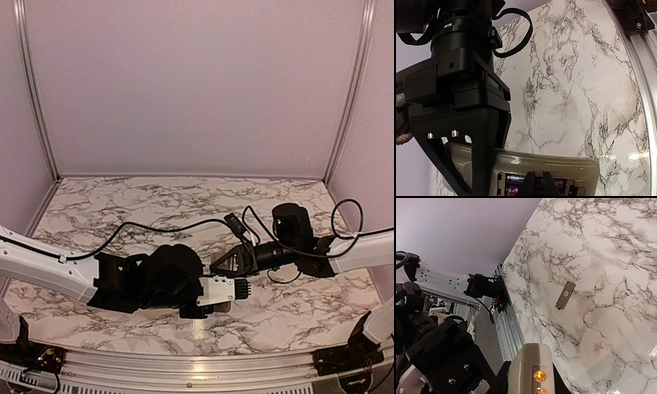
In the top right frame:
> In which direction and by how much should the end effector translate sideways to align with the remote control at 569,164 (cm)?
I'd say 2.2 centimeters right.
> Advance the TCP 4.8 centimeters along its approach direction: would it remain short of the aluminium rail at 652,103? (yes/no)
Yes.
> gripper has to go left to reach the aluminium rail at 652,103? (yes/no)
No.
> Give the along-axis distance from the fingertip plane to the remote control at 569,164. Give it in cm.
Something like 0.6 centimeters.
